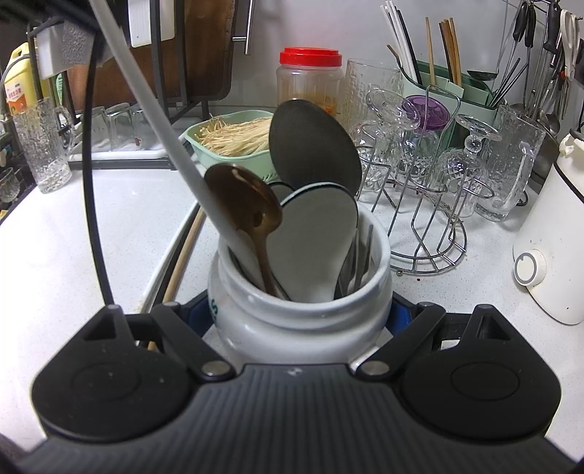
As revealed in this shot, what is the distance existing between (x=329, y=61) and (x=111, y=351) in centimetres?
38.0

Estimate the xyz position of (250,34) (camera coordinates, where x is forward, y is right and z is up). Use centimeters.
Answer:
(32.5, -6.7, 28.4)

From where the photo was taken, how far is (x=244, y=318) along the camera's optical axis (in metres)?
0.077

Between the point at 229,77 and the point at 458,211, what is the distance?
1.231 ft

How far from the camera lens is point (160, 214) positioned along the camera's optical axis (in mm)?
291

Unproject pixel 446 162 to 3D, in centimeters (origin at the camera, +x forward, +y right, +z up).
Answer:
(26.1, 16.8, 7.0)

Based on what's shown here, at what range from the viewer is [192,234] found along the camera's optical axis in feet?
0.866

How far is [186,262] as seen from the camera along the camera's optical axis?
0.242m

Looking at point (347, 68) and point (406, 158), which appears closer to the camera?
point (406, 158)

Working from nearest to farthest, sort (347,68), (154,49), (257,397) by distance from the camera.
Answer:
1. (257,397)
2. (154,49)
3. (347,68)

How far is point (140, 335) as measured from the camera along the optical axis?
7.1cm

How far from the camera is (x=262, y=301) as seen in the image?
72 mm

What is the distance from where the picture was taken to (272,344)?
0.244 feet

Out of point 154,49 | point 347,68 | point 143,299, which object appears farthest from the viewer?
point 347,68

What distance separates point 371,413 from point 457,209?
1.038 ft

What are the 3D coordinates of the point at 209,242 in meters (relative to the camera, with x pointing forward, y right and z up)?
(0.264, -0.087, -0.018)

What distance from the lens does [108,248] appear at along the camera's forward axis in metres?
0.246

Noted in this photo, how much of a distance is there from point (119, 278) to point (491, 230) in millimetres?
449

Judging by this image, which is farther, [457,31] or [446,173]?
[457,31]

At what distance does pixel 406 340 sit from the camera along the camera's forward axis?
0.066 meters

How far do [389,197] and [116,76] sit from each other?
0.491 m

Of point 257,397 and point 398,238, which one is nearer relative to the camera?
point 257,397

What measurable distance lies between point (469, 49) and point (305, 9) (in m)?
0.289
